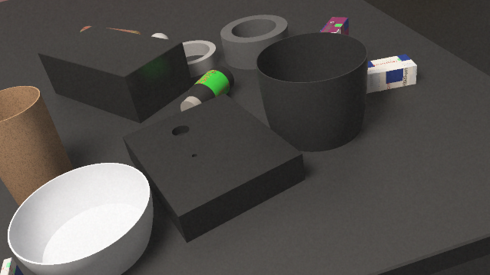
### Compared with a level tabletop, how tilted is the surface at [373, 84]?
approximately 90°

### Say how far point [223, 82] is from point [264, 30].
approximately 192 mm

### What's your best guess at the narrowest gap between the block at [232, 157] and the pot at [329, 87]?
approximately 12 mm

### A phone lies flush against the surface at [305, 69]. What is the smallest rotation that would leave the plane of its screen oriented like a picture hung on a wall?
approximately 3°

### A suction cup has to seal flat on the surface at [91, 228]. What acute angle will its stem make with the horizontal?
approximately 90°

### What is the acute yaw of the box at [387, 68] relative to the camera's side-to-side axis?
approximately 7°

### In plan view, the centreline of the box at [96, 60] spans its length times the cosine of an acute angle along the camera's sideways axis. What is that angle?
approximately 37°

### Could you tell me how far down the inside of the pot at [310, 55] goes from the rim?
approximately 97 mm

